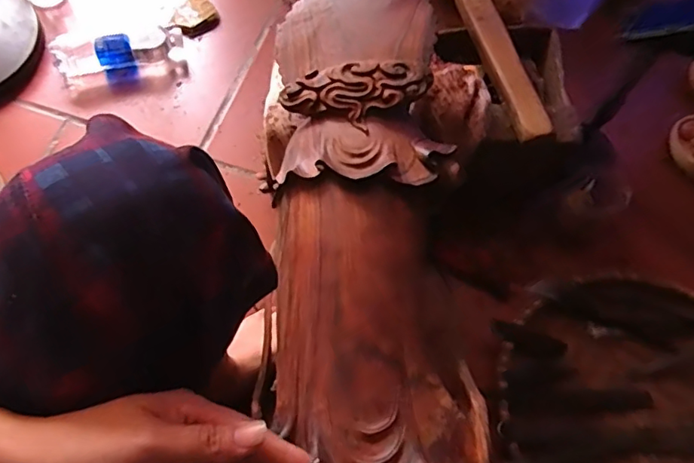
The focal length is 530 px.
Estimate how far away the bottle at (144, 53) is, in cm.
87.0
